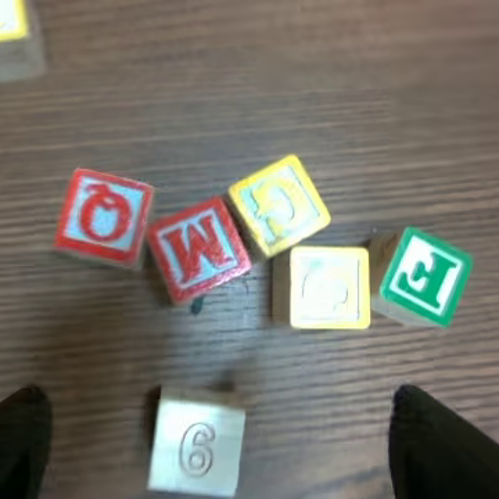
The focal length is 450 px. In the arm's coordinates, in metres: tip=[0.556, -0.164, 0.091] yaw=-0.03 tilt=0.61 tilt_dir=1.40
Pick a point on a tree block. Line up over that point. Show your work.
Tree block: pixel (320, 272)
Going straight down, the gripper lands at: (188, 363)
Gap right in the picture ≈ 0.046 m
Gap up in the picture ≈ 0.036 m
Picture right, in the arm's axes = (cos(yaw), sin(yaw)) = (cos(-0.03), sin(-0.03)) = (1.000, -0.030)
Picture up, in the arm's axes = (-sin(yaw), cos(yaw)) = (0.030, 1.000)
Move = gap right · picture right + gap up · picture up = 0.046 · (1.000, -0.030) + 0.036 · (0.030, 1.000) = (0.047, 0.035) m
Target = tip + move = (0.556, -0.164) + (0.047, 0.035) = (0.603, -0.129) m
Distance to move = √(0.047² + 0.035²) = 0.059 m
Lined up to begin with (within 0.02 m)? 0.059 ≥ 0.02, so no
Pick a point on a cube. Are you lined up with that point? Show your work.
Cube: pixel (201, 416)
Going straight down, the gripper lands at: (188, 363)
Gap right in the picture ≈ 0.003 m
Gap up in the picture ≈ -0.015 m
Picture right, in the arm's axes = (cos(yaw), sin(yaw)) = (cos(-0.03), sin(-0.03)) = (1.000, -0.030)
Picture up, in the arm's axes = (-sin(yaw), cos(yaw)) = (0.030, 1.000)
Move = gap right · picture right + gap up · picture up = 0.003 · (1.000, -0.030) + (-0.015) · (0.030, 1.000) = (0.003, -0.015) m
Target = tip + move = (0.556, -0.164) + (0.003, -0.015) = (0.559, -0.179) m
Distance to move = √(0.003² + (-0.015)²) = 0.015 m
Lined up (within 0.02 m)? 0.015 < 0.02, so yes
